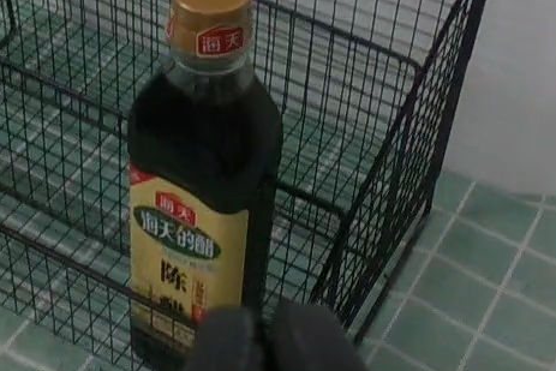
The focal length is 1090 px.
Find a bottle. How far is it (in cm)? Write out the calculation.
Location: (205, 125)
Edges: (127, 145), (281, 145)
Size in pixels = 281 − 127 = 154 px
Real size ≈ 7.2 cm
Depth = focal length × real size / size in pixels = 1090 × 7.2 / 154 = 51.0 cm
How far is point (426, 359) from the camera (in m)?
0.653
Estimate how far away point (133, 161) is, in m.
0.520
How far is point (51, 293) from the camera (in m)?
0.681
